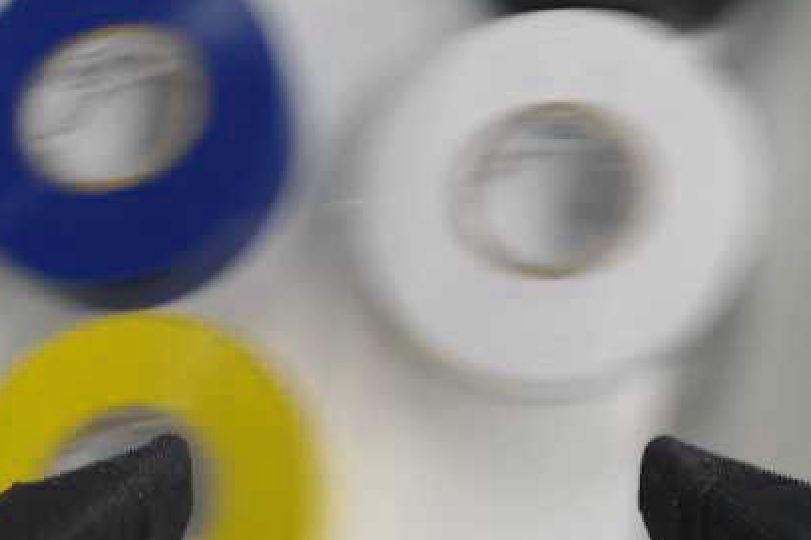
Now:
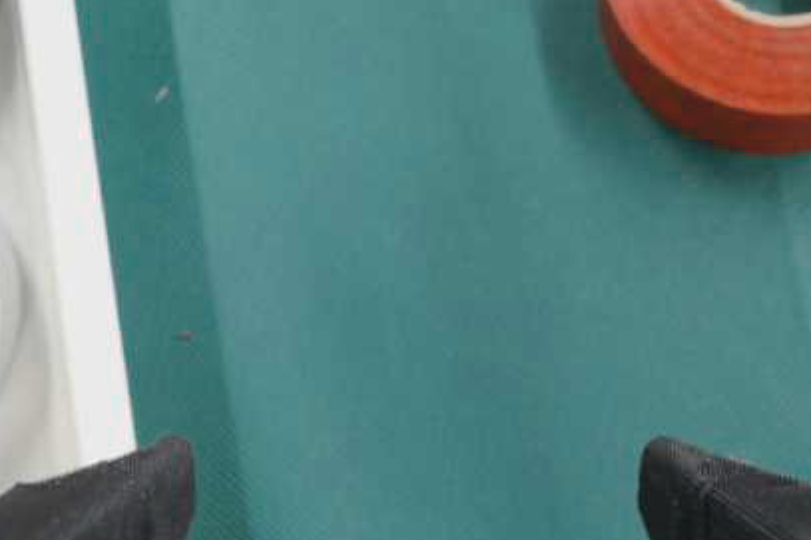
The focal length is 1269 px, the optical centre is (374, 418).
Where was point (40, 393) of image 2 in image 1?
[730, 364]
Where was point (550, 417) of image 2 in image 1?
out of view
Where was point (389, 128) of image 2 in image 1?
out of view
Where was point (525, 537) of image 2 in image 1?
out of view
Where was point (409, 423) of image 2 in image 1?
out of view
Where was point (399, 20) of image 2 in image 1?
out of view
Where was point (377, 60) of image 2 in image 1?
out of view
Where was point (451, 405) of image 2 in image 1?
out of view
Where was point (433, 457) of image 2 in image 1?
out of view
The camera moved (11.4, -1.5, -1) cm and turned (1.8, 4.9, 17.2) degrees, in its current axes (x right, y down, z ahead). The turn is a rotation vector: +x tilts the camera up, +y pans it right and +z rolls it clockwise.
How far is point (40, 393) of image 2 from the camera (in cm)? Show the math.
Match in image 1: (730, 364)
Lens distortion: small
Without the rotation = (730, 364) rotated by (-1.8, -4.9, -17.2) degrees = (591, 319)
Shift in x = 591 − 40 = 551 px
Pixels from centre = 591 − 374 = 217 px
Depth = (focal length × move right − pixels from centre × move ahead) / shift = (1269 × 11.4 − 217 × (-1)) / 551 = (14466.6 − (-217)) / 551 = 14683.6 / 551 = 26.6 cm
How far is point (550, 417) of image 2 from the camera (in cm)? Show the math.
Match in image 1: out of view, so can't triangulate
Depth by eye ≈ 25.5 cm
